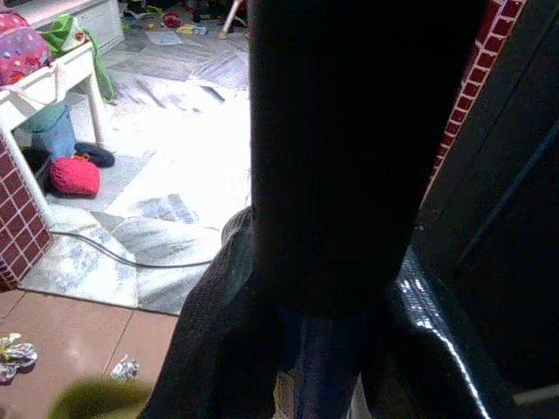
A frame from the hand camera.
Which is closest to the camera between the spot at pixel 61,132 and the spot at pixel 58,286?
The spot at pixel 58,286
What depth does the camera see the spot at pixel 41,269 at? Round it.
Approximately 38 in
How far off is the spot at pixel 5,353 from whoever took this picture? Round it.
Approximately 31 in
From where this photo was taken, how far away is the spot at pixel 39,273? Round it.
Approximately 38 in
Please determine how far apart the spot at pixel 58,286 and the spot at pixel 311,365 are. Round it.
Approximately 43 in
